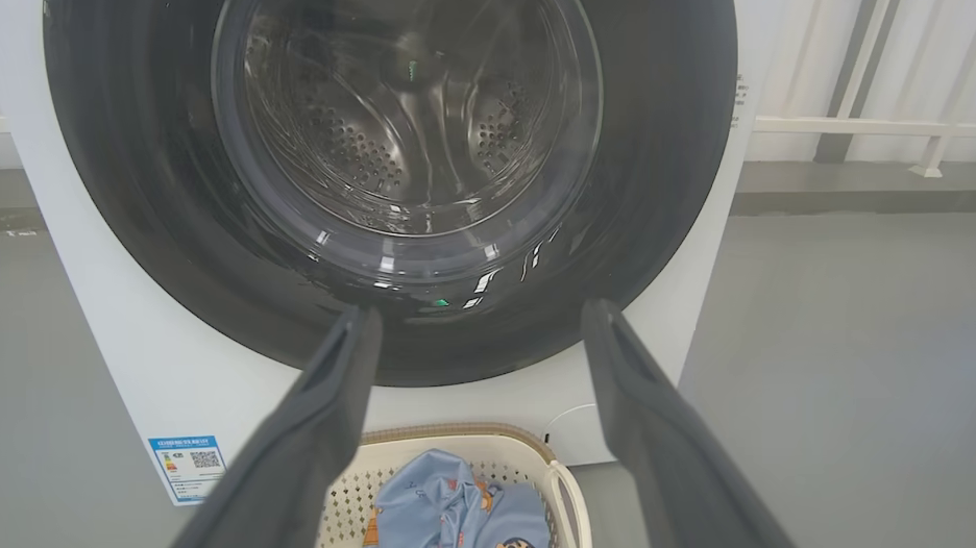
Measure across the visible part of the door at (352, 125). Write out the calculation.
Real span ~ 45.6 cm
Opposite edges: (61, 125), (729, 125)
Span in the image = 729 - 61 = 668 px
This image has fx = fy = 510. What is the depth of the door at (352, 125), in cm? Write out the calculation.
Distance from the camera = focal length * real span / span in the image = 510 * 45.6 / 668 = 34.8 cm
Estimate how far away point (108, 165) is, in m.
0.341
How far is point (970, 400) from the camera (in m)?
0.755
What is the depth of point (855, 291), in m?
1.025
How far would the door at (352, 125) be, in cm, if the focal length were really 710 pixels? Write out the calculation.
Distance from the camera = focal length * real span / span in the image = 710 * 45.6 / 668 = 48.5 cm
